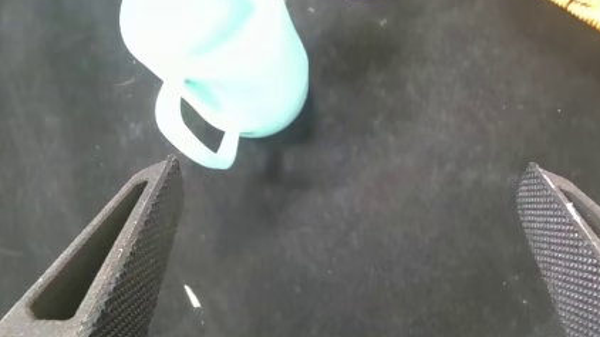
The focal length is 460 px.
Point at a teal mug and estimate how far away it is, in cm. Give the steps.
Pixel: (206, 54)
Edges: (153, 72), (289, 18)
Apparent size = sqrt((289 - 153)^2 + (72 - 18)^2) = 146 px
True size ≈ 7.3 cm
Depth = focal length * true size / apparent size = 460 * 7.3 / 146 = 23.0 cm
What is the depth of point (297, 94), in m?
0.273
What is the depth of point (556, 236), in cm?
10.4
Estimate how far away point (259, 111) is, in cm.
25.9
